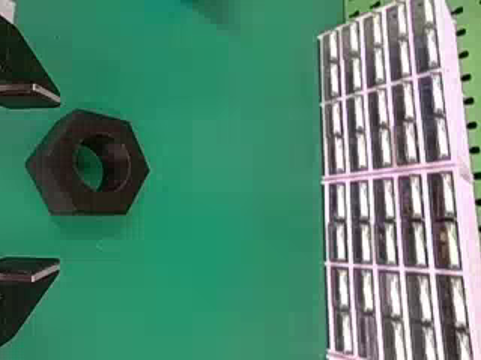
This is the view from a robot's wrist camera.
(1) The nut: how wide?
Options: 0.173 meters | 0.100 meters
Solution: 0.100 meters
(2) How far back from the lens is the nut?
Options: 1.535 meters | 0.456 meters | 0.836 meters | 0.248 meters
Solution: 0.248 meters
